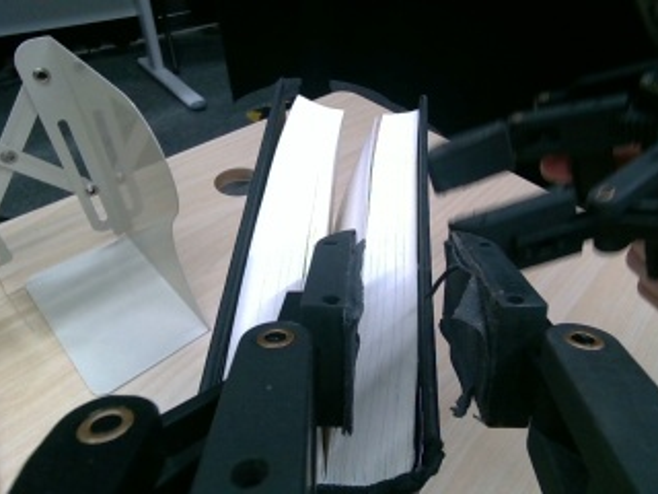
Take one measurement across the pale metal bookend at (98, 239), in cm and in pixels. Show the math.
True size ~ 18.8 cm
Edge pixels: (9, 122), (181, 347)
Size in the image = sqrt((181 - 9)**2 + (347 - 122)**2) = 283 px
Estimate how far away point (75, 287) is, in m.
0.350
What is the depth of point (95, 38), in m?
2.020
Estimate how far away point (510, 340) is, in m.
0.075
